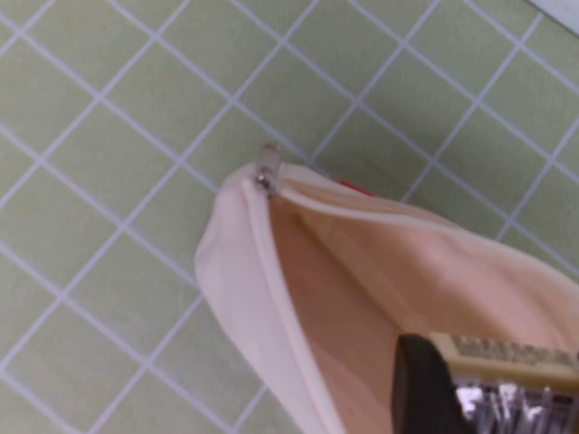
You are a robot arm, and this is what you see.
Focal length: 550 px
What's the camera's distance to the point at (403,36)? Use metres.
Answer:
0.301
Which of the point at (532,151) and the point at (482,356) is the camera farther from?
Answer:
point at (532,151)
Tell me the distance between the point at (549,417) and the yellow-orange eraser @ (507,357). Use metres.
Answer:
0.014
Work out how far the point at (409,377) is from the camera's viewpoint. Use metres.
Answer:
0.096
Taking the yellow-orange eraser @ (507,357) as the reference, how far behind it is the point at (148,177) in depth? Use metres.
Answer:
0.161
Now determine: the point at (549,417) or the point at (98,79), which is farther from the camera?
Answer:
point at (98,79)
